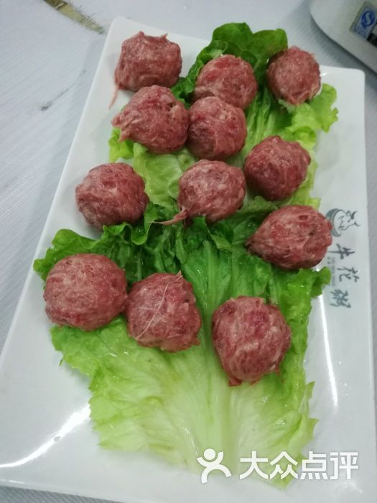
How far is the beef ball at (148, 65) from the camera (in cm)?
28.2
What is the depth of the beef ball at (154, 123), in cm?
26.4
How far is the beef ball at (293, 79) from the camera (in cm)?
29.1
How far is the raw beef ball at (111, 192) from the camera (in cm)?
24.0
